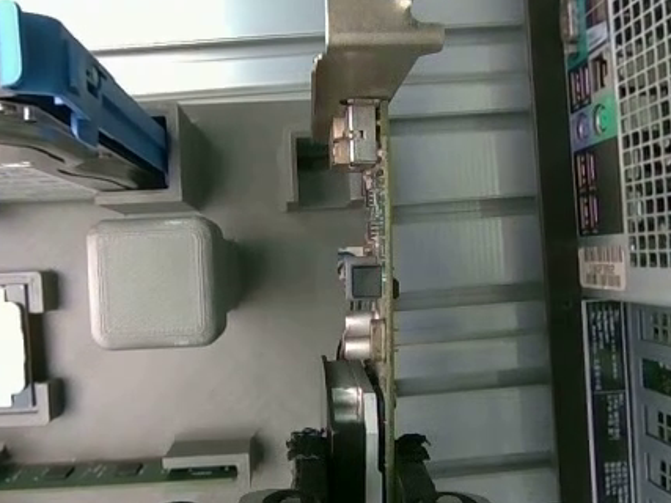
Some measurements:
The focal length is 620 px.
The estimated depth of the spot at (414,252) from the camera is 0.284 metres.
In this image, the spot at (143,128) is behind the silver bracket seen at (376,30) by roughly 0.089 metres.
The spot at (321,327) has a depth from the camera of 0.276 metres.
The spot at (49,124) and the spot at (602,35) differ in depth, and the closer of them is the spot at (49,124).
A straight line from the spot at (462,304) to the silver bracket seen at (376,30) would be 0.185 metres long.
